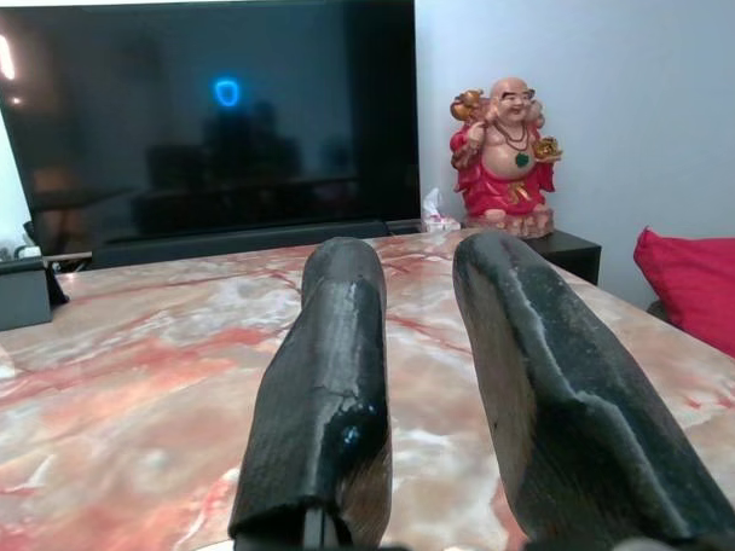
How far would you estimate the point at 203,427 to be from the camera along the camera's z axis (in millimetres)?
361

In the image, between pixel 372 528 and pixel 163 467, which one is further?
pixel 163 467

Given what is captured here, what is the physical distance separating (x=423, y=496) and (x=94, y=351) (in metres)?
0.395

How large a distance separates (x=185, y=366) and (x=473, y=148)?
111.8cm

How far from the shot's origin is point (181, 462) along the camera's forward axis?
12.81 inches

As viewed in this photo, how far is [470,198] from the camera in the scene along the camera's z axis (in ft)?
4.857

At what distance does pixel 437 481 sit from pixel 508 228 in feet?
4.010

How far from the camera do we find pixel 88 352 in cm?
50.6

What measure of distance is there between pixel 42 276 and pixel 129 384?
280mm

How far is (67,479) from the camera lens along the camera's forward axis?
317 millimetres

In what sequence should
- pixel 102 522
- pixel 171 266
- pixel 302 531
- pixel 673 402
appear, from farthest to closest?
1. pixel 171 266
2. pixel 673 402
3. pixel 102 522
4. pixel 302 531

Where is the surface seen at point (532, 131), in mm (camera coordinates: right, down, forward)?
(491, -429, 1457)

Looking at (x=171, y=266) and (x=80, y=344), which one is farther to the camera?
(x=171, y=266)

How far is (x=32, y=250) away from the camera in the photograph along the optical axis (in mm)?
1408

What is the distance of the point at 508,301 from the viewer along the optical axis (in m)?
0.072

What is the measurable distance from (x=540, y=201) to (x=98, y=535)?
4.737 ft

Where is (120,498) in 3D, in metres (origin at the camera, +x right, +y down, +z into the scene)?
(-0.151, 0.137, 0.296)

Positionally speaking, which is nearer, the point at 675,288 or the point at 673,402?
the point at 673,402

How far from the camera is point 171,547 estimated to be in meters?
0.258

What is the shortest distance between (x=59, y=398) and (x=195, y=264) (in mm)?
426

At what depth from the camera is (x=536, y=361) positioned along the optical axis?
0.209ft

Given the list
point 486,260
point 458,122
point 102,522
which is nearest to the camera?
point 486,260

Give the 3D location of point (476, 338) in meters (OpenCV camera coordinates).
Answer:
(0.021, 0.012, 0.095)
